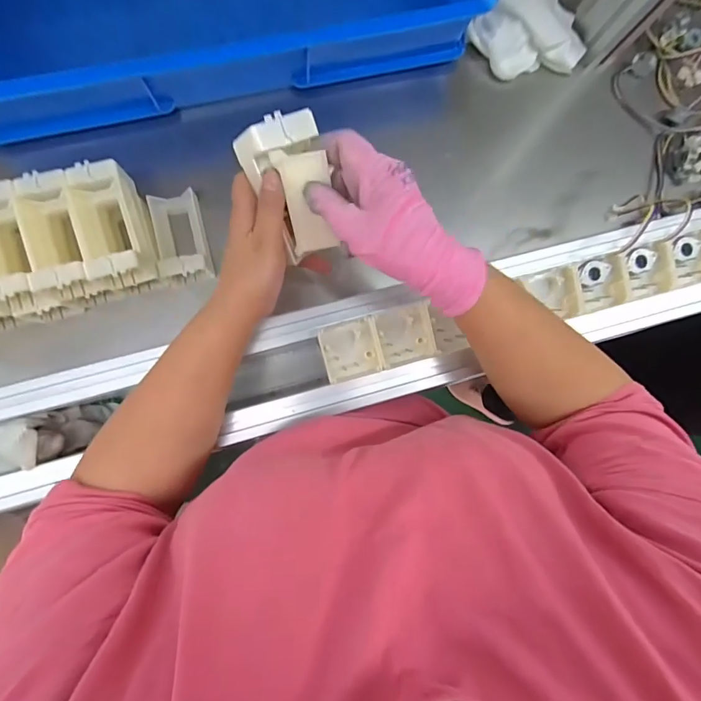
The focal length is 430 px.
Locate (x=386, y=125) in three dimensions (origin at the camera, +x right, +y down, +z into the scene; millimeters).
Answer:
(54, -343, 651)

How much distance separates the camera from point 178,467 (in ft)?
1.024

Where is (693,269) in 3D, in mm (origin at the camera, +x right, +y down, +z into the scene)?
(347, -82, 433)

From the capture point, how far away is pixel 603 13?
0.526m

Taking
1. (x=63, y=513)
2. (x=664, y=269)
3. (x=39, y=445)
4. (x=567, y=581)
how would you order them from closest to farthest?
(x=567, y=581)
(x=63, y=513)
(x=39, y=445)
(x=664, y=269)

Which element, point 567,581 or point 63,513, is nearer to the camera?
point 567,581

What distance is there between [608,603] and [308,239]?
290 millimetres

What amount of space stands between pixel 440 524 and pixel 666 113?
2.221ft

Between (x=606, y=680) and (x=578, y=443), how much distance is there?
0.164 meters

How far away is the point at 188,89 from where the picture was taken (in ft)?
1.637

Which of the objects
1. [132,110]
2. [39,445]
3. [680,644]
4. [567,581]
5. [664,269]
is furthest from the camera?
[132,110]

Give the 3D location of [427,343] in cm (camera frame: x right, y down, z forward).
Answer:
(7.3, -0.7, 40.3)

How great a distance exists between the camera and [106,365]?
14.87 inches

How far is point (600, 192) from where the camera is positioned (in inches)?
25.26

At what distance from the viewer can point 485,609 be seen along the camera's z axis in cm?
19.0

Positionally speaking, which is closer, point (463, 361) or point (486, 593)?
point (486, 593)

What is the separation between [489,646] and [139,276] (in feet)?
1.422

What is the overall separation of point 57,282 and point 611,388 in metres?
0.476

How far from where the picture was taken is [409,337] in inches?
16.02

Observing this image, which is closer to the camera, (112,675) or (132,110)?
(112,675)

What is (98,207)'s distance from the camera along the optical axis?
461 mm

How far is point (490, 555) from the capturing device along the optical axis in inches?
8.18

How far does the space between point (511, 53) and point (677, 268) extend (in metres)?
0.340
